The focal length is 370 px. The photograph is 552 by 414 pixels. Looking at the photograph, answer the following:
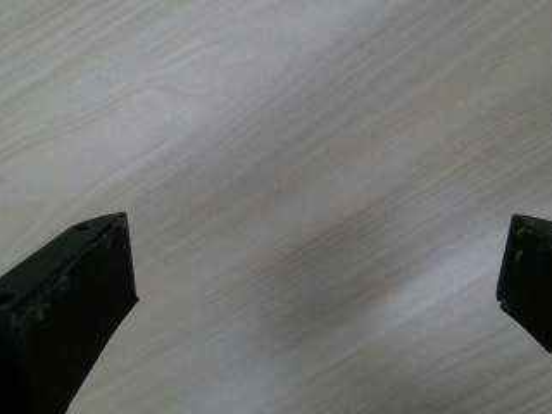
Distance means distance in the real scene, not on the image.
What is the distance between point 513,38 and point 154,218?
17.9 cm

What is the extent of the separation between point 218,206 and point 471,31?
0.448 ft

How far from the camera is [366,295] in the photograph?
0.529 ft

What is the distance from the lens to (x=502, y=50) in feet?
0.529

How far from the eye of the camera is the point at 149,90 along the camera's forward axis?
175 mm

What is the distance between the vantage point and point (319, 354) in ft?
0.531

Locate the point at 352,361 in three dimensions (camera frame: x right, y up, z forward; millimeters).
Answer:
(33, -67, 160)

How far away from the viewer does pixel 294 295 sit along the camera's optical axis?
16.4cm

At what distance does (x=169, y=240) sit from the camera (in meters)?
0.171

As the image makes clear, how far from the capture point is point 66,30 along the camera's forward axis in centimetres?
18.1

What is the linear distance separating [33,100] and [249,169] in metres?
0.112

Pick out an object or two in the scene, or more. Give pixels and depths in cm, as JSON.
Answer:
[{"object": "table", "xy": [261, 130], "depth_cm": 16.9}]

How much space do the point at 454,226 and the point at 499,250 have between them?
21 mm

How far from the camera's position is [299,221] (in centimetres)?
16.6

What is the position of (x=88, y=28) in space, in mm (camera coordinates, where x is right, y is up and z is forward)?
(-90, 86, 180)
